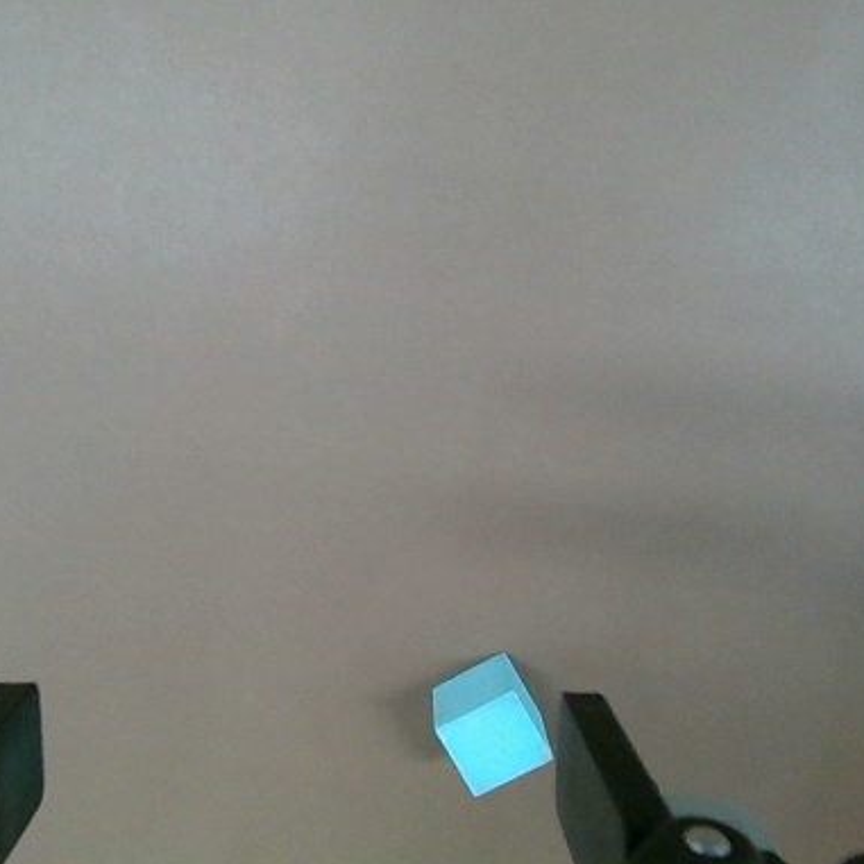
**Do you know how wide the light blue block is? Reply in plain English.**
About 0.068 m, judging by the image.

